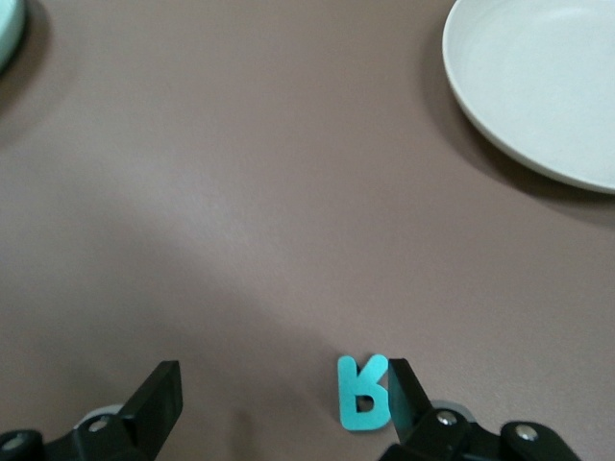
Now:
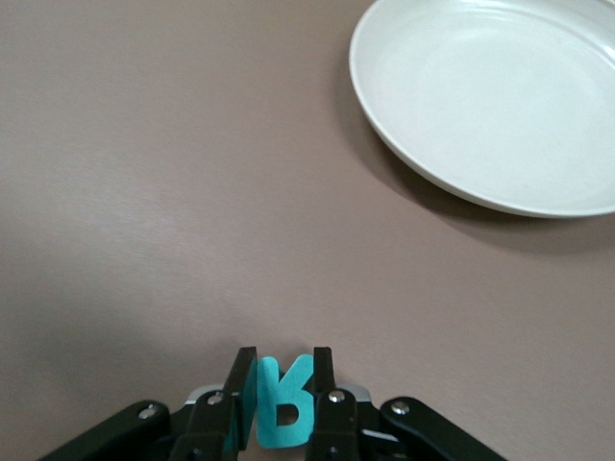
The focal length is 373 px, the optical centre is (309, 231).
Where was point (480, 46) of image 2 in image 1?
[564, 27]
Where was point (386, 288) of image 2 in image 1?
[490, 265]
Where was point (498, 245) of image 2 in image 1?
[593, 223]
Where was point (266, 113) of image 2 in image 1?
[361, 108]
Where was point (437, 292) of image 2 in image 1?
[538, 267]
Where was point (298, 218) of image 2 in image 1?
[403, 204]
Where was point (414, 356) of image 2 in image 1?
[521, 324]
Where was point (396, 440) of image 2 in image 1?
on the gripper
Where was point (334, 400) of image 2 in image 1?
on the gripper
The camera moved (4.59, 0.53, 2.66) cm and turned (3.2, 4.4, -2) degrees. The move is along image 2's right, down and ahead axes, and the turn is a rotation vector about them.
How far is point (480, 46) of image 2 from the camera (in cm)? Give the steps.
Match in image 1: (564, 27)
Lens distortion: small
With the camera's turn undone = (564, 27) rotated by (-3.2, -4.4, 2) degrees = (524, 70)
Disparity in x = 524 − 480 = 44 px
Pixels from centre = 524 − 309 = 215 px
Depth = (focal length × move right − pixels from centre × move ahead) / disparity = (373 × 4.59 − 215 × 2.66) / 44 = (1712.07 − 571.9) / 44 = 1140.17 / 44 = 25.9 cm
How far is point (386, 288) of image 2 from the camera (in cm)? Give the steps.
Match in image 1: (490, 265)
Lens distortion: small
With the camera's turn undone = (490, 265) rotated by (-3.2, -4.4, 2) degrees = (455, 290)
Disparity in x = 455 − 386 = 69 px
Pixels from centre = 455 − 309 = 146 px
Depth = (focal length × move right − pixels from centre × move ahead) / disparity = (373 × 4.59 − 146 × 2.66) / 69 = (1712.07 − 388.36) / 69 = 1323.71 / 69 = 19.2 cm
